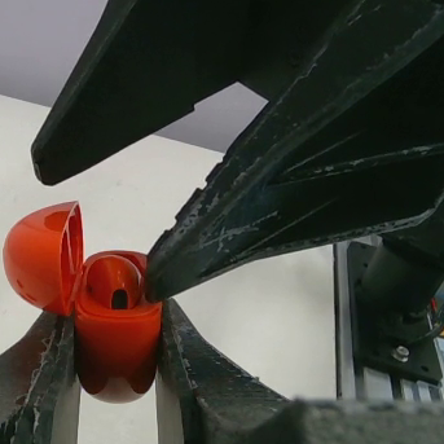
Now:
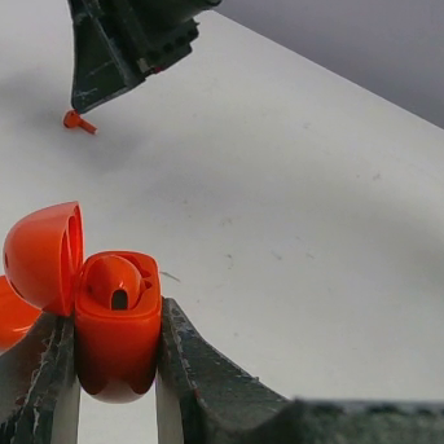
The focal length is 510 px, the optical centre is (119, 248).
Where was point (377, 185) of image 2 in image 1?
hidden
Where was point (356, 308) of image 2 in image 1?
hidden
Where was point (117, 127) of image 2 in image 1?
out of view
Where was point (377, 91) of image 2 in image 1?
[174, 136]
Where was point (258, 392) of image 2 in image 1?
on the gripper
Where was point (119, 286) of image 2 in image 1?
moved
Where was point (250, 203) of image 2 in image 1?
hidden
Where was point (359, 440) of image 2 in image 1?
on the gripper
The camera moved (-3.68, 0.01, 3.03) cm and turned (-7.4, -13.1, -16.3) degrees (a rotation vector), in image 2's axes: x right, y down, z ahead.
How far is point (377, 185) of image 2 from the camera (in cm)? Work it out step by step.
Same point in image 1: hidden, so can't triangulate
Estimated depth ≈ 50.7 cm
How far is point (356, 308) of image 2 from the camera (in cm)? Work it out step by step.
Same point in image 1: hidden, so can't triangulate
Estimated depth ≈ 37.8 cm
